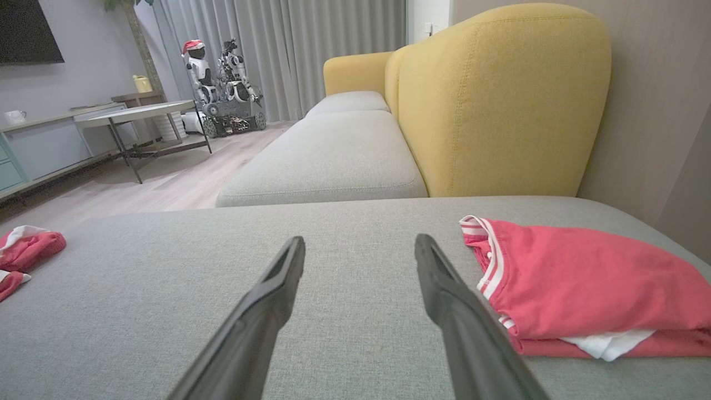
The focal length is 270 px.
Q: Say which is more distant from the camera: pixel (94, 292) or pixel (83, 95).
A: Pixel (83, 95)
Q: Determine whether pixel (652, 63) or pixel (50, 188) is closer to the camera.
A: Pixel (652, 63)
Q: From the camera's point of view, is pixel (347, 238) more than 280mm away? Return a boolean.
A: True
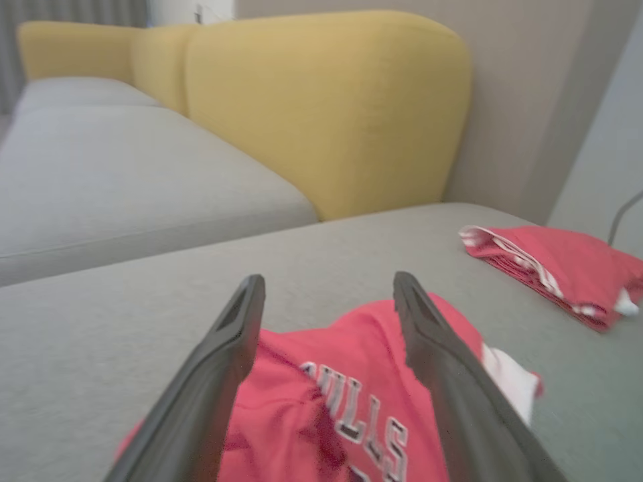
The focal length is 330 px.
Q: Say which is more distant from the camera: pixel (439, 108) or pixel (585, 380).
A: Pixel (439, 108)
Q: Determine whether pixel (301, 30) or pixel (13, 398) is closer to the camera.
A: Pixel (13, 398)
Q: From the camera's point of view, is pixel (395, 360) more than 300mm away? Return a boolean.
A: False
